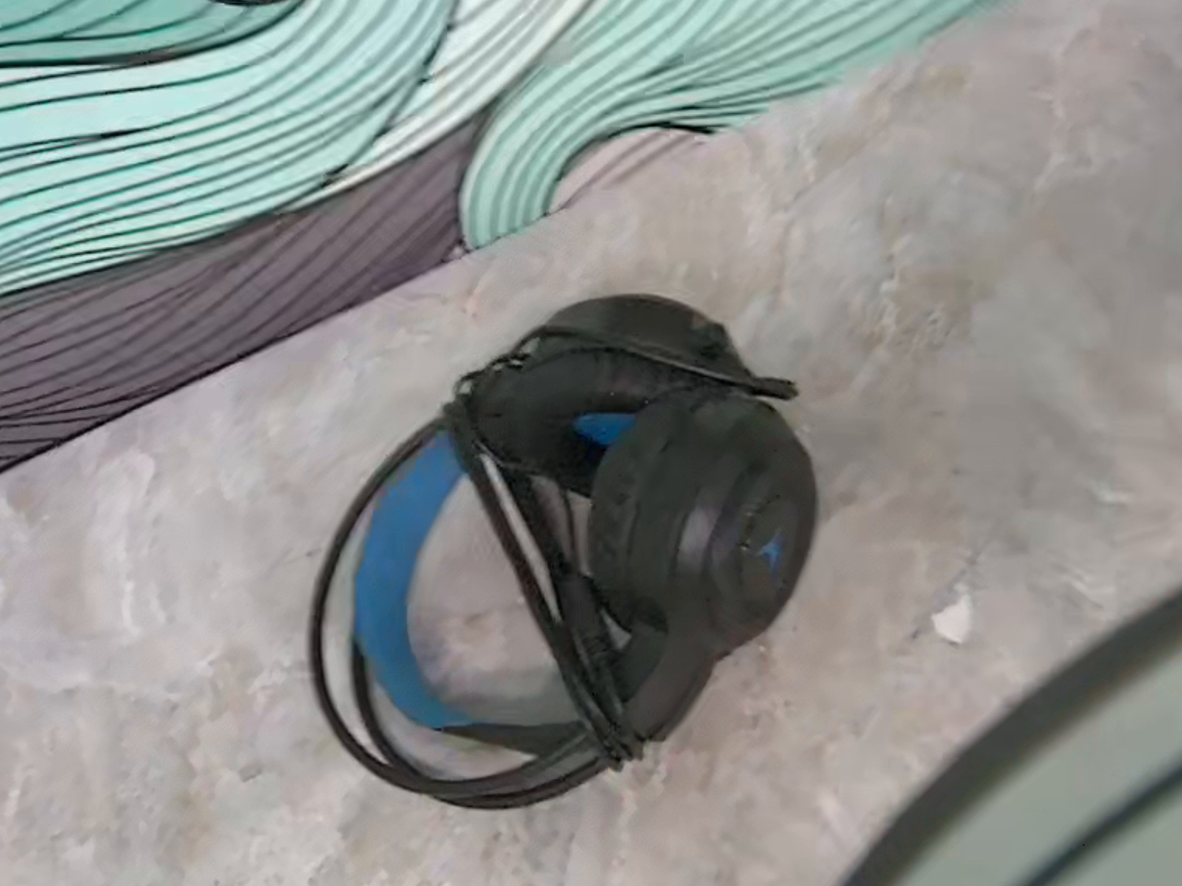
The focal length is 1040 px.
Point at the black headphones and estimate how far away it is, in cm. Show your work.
Position in the image: (621, 410)
Endpoints: (369, 769), (742, 361)
Span in pixels = √((742 − 369)² + (769 − 361)²) = 553 px
Real span ≈ 22.8 cm
Distance = focal length × real span ÷ span in pixels = 1040 × 22.8 ÷ 553 = 42.9 cm
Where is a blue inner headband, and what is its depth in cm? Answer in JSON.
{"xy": [404, 514], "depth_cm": 47.8}
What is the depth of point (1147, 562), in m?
0.42
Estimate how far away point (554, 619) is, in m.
0.40
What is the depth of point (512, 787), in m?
0.41
